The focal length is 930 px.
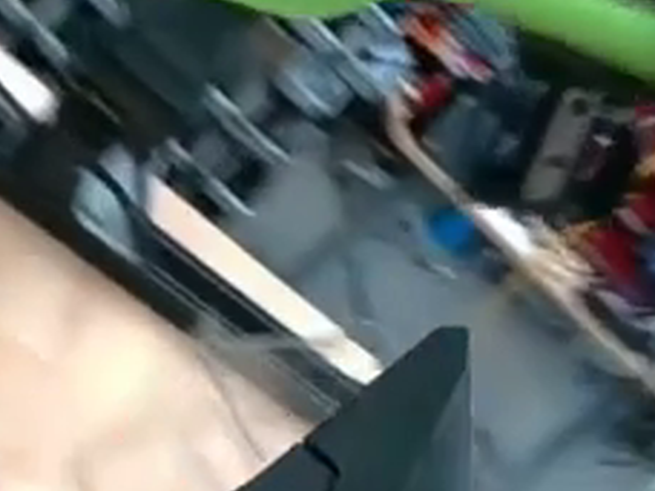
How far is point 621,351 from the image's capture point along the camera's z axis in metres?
2.710

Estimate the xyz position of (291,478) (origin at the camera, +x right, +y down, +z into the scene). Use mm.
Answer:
(-2, 17, 70)

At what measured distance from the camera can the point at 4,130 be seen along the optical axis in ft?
2.226

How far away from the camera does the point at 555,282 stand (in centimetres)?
260.8

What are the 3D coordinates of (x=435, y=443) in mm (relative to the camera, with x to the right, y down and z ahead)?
(9, 16, 76)

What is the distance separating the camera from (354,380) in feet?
2.735

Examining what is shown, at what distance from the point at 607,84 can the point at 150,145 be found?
0.456m

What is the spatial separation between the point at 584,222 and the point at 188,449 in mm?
393

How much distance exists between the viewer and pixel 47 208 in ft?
2.180

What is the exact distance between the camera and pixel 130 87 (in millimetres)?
614

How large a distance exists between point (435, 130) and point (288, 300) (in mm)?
1611

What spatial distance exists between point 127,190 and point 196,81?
0.141m

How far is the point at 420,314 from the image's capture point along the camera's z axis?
3.989m

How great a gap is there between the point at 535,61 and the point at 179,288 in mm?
510

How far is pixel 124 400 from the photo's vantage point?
60.8 centimetres

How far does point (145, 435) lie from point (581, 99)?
1.370 feet

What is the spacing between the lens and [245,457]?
2.179 feet

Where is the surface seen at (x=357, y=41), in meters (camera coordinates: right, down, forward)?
(0.082, -0.511, 2.330)
